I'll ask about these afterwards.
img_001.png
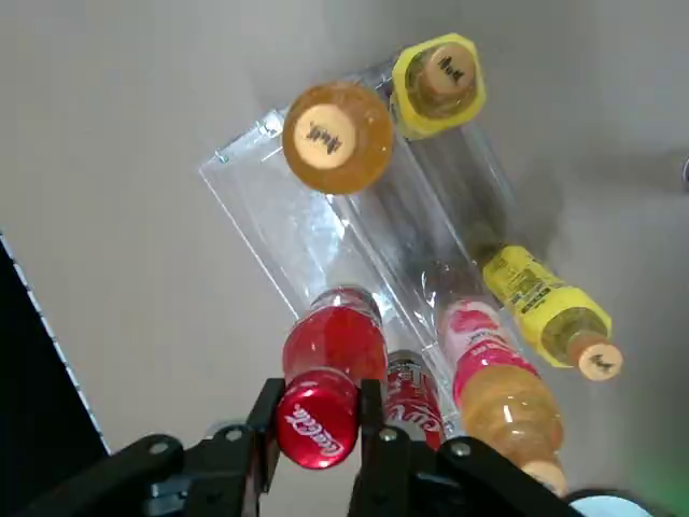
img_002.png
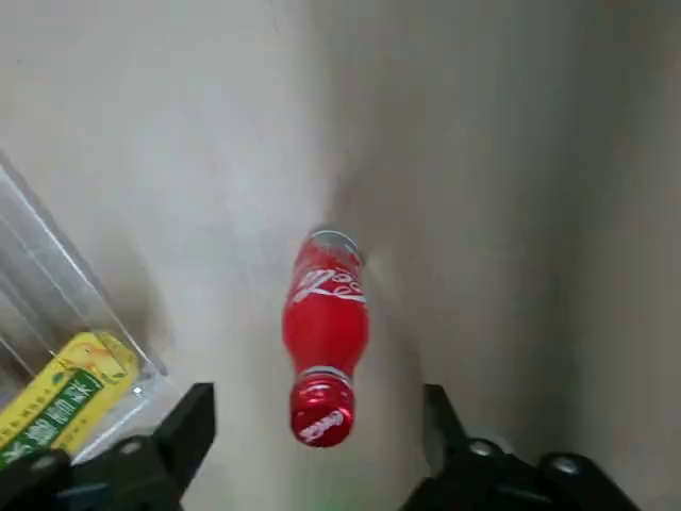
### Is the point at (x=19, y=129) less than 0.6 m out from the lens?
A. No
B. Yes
B

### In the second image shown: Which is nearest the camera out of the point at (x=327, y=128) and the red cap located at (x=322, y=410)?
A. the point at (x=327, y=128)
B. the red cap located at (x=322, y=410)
B

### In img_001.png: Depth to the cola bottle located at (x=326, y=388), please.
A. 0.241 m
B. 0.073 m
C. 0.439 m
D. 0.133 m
D

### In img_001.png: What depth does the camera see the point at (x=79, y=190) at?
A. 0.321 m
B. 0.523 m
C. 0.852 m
B

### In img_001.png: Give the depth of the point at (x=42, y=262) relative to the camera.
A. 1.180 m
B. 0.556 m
B

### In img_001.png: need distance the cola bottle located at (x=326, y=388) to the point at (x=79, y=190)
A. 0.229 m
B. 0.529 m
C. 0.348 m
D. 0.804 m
B

